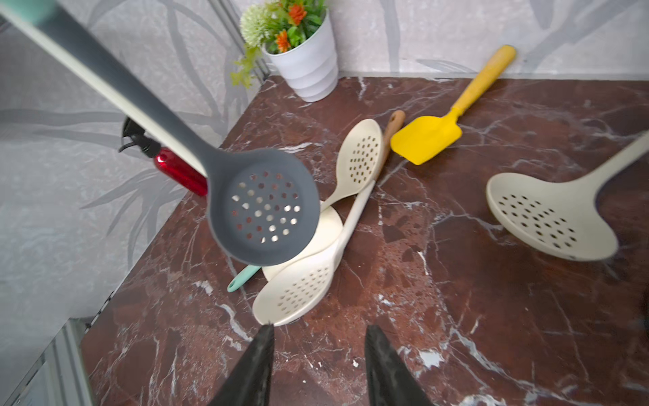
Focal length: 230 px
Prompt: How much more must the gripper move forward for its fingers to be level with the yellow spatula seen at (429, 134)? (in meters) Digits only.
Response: 0.273

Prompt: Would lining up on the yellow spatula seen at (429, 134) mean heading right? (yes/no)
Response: Yes

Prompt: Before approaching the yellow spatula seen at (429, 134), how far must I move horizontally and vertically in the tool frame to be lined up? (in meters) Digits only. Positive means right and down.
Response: (0.159, -0.026)

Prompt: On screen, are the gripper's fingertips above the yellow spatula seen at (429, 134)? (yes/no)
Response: No

